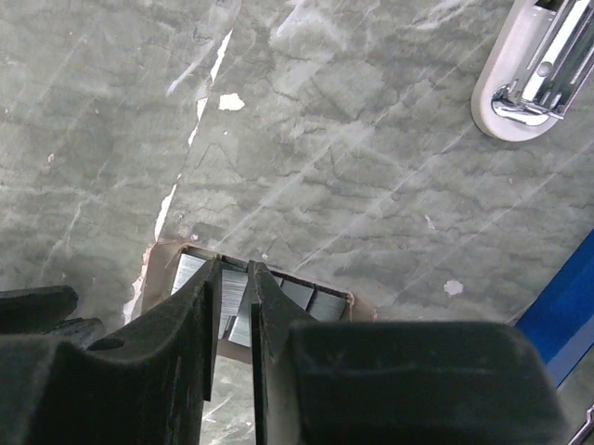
Relative to my gripper, is the blue stapler seen at column 587, row 273 on the left or the right?
Right
Whether the staples seen at column 318, row 301 is to the gripper's right. (yes/no)
Yes
please estimate depth for the blue stapler seen at column 587, row 273
Round it.
14cm
